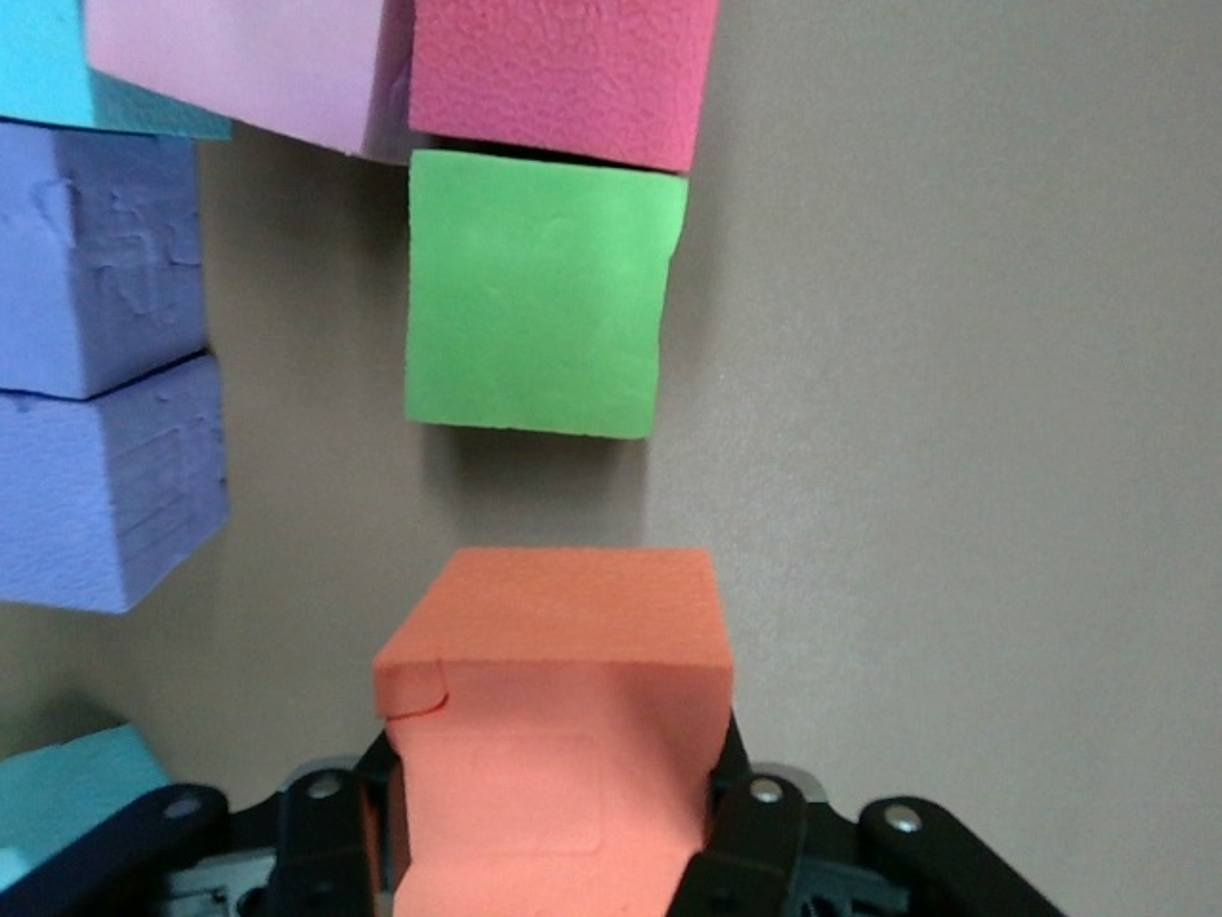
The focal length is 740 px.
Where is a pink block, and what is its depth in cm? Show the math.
Location: (592, 77)
Endpoints: (414, 67), (704, 86)
Apparent span = sqrt((704 - 414)**2 + (86 - 67)**2) = 291 px
Actual span ~ 5.9 cm
Distance from the camera = focal length * actual span / apparent span = 740 * 5.9 / 291 = 15.0 cm
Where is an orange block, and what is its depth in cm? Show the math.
Location: (554, 686)
Endpoints: (388, 732), (724, 732)
Apparent span = 724 - 388 = 336 px
Actual span ~ 5.6 cm
Distance from the camera = focal length * actual span / apparent span = 740 * 5.6 / 336 = 12.3 cm
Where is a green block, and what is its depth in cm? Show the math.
Location: (541, 258)
Endpoints: (529, 428), (550, 164)
Apparent span = sqrt((550 - 529)**2 + (428 - 164)**2) = 265 px
Actual span ~ 5.8 cm
Distance from the camera = focal length * actual span / apparent span = 740 * 5.8 / 265 = 16.2 cm
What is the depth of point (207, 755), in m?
0.289
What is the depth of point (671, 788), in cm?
12.6
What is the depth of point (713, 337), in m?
0.223
